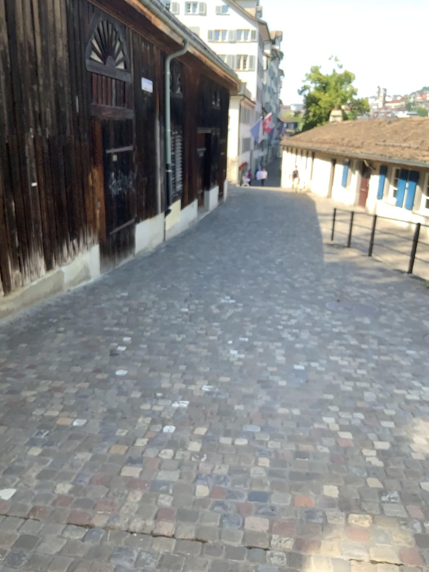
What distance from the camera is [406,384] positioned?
393 cm

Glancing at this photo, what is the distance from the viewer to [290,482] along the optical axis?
2512 mm

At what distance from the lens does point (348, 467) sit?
8.79 ft

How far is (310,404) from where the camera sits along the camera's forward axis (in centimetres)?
349

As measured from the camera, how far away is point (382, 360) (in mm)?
4500

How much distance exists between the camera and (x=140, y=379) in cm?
386

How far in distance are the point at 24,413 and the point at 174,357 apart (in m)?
1.49

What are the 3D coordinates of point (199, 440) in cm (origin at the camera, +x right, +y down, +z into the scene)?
(-10, 95, 293)

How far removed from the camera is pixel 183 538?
210 centimetres

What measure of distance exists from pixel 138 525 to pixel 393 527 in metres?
1.16

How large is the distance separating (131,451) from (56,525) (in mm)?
672

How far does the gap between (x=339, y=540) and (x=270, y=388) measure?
5.50 ft

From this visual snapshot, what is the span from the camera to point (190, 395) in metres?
3.59

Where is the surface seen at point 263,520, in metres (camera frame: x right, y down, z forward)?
(0.22, 1.09, 2.22)

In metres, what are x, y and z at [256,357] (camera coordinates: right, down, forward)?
(0.38, 0.68, 4.46)

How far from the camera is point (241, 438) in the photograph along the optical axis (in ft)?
9.72
